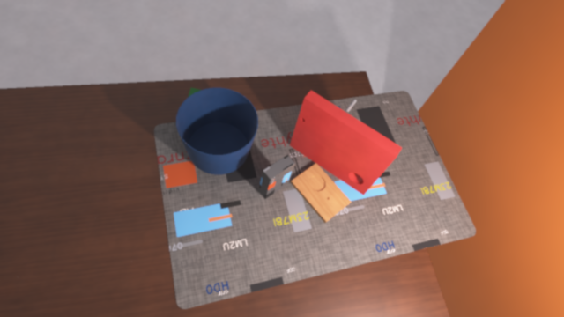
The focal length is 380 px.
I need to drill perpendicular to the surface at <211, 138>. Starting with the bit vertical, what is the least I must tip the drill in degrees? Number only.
0
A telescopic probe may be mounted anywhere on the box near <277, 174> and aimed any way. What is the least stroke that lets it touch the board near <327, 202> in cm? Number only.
0.7
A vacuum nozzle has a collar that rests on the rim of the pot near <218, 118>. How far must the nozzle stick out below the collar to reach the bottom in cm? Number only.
11.7
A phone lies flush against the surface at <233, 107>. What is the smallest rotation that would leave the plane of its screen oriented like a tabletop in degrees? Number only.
83
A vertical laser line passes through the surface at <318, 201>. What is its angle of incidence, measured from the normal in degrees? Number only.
0
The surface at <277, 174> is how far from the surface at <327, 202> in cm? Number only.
16.0
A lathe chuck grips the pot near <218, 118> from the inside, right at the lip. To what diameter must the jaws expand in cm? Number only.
16.8
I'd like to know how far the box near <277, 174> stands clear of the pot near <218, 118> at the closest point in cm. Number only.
6.0
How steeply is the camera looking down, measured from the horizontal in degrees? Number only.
61
